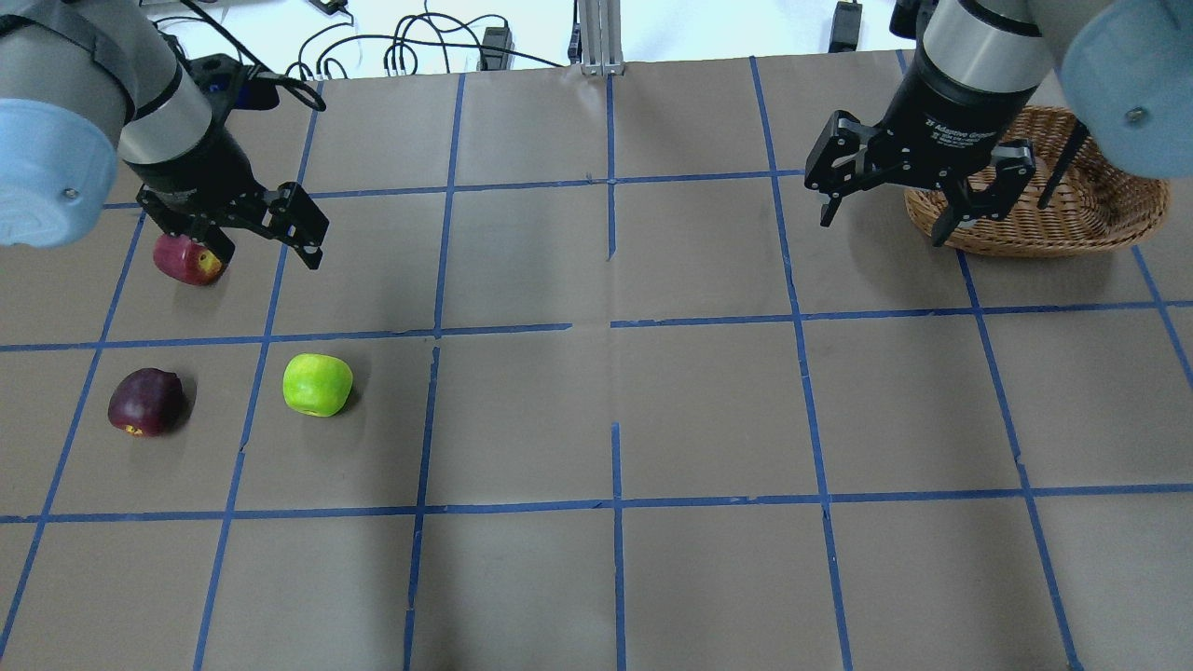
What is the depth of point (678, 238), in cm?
93.9
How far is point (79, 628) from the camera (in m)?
0.760
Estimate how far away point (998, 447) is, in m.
0.793
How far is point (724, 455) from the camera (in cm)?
80.1
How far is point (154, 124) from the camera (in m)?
0.453
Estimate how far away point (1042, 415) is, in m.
0.801
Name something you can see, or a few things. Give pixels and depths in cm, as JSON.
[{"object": "aluminium frame post", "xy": [600, 20], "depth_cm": 97.1}]
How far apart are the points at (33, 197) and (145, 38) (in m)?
0.157
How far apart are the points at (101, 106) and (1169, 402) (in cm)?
109.5
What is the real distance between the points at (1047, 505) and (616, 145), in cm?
74.0
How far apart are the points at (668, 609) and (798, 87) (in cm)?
80.3
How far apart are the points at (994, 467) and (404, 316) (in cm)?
77.7
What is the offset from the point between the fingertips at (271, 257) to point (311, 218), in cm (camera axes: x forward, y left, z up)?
-5.4, -6.4, 2.9
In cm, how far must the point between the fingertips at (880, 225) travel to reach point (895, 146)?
10.4
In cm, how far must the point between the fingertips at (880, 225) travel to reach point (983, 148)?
13.3
